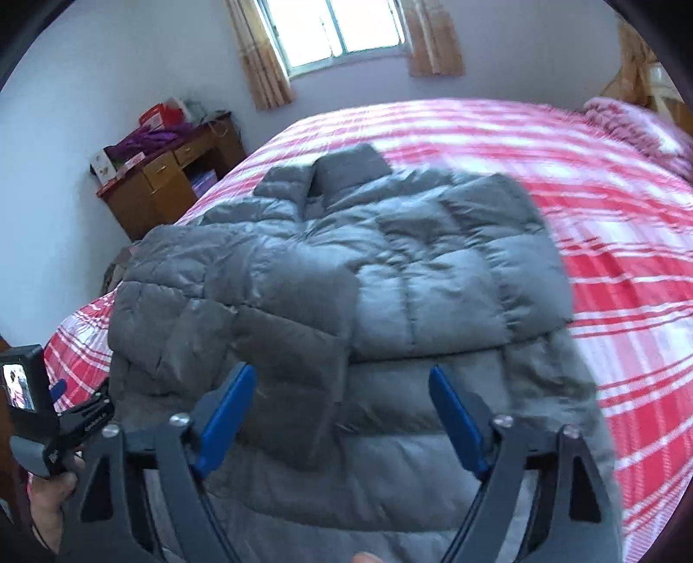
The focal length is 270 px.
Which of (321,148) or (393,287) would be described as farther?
(321,148)

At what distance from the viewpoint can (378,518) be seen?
0.093 meters

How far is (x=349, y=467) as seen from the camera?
0.116m

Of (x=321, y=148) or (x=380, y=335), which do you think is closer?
(x=380, y=335)

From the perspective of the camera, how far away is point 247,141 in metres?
1.906

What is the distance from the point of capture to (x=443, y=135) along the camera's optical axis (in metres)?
0.465

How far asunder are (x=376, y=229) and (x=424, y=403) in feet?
0.526

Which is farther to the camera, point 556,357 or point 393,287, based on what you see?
point 393,287

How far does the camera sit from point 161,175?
1.215 meters

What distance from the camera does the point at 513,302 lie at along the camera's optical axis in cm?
13.9

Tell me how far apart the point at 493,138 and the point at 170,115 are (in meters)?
2.214

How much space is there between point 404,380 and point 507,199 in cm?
18.4

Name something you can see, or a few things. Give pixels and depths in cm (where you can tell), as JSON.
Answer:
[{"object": "grey puffer jacket", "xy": [425, 277], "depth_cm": 17.3}, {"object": "red plaid bed", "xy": [614, 225]}, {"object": "pink pillow", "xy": [627, 126]}]

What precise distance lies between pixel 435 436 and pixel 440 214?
18.0 cm

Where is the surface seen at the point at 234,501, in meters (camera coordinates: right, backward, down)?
(-0.061, -0.111, 0.119)

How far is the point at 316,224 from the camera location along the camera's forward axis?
282 millimetres

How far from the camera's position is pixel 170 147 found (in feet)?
4.021

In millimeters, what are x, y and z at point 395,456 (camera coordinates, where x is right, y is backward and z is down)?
(28, -114, 80)
